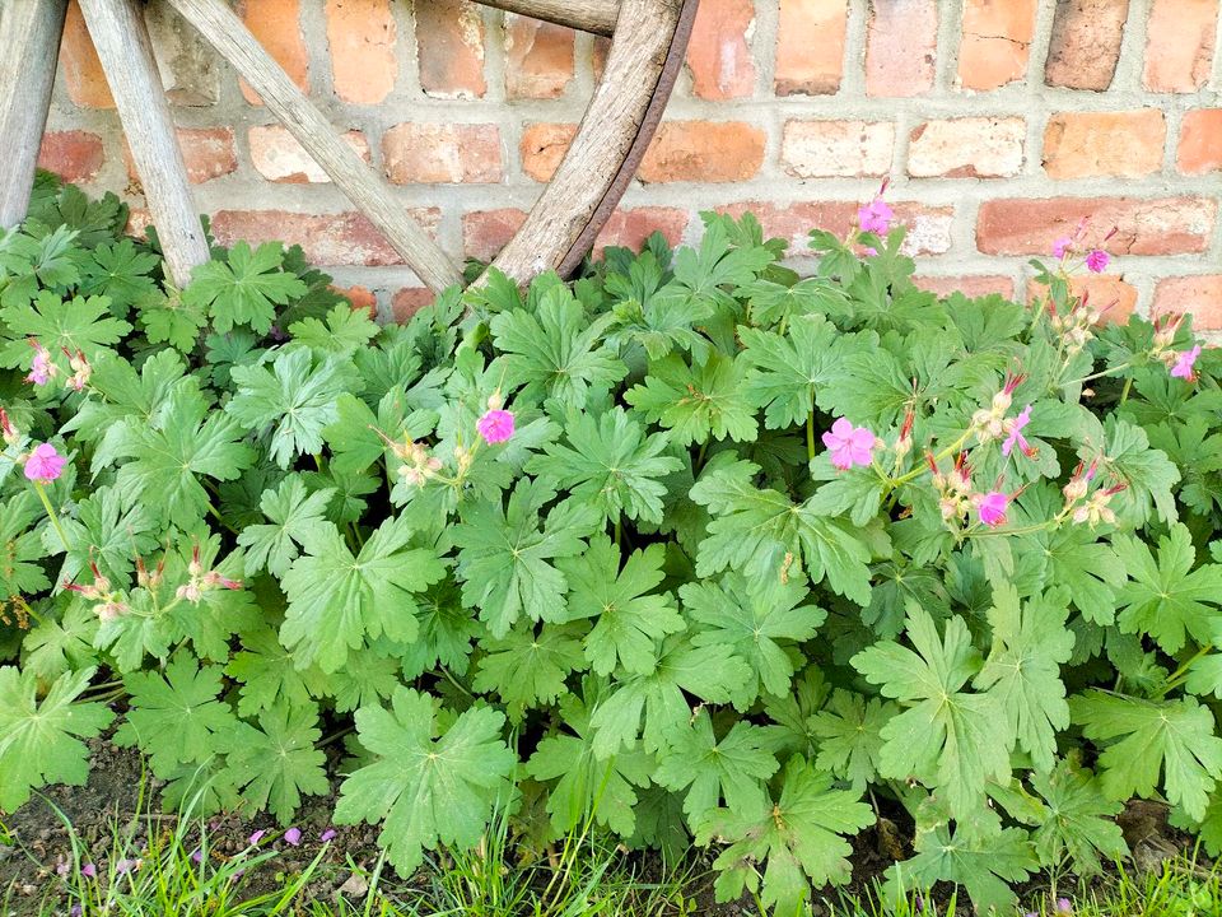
For the plant stem at column 51, row 513 versus the brick at column 845, row 219, the deeper object is the brick.
Checking the flower cluster at column 1002, row 423 against the pale brick at column 1101, row 215, the farther from the camera turns out to be the pale brick.
The real width of the flower cluster at column 1002, row 423 is roughly 0.04 m.
Taking its longest dimension, the pale brick at column 1101, row 215 measures about 0.24 m.
